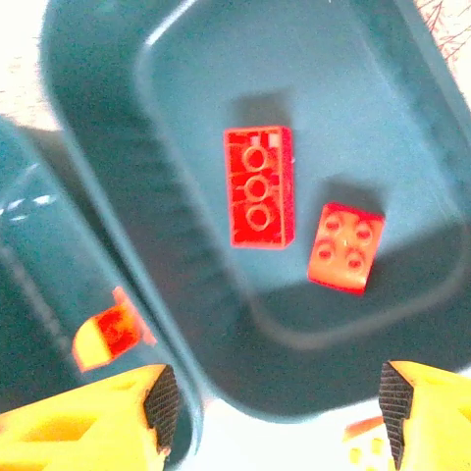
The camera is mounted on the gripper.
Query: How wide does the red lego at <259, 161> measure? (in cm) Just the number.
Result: 3.6
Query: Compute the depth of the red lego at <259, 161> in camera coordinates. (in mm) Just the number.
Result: 206
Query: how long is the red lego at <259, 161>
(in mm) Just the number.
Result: 65
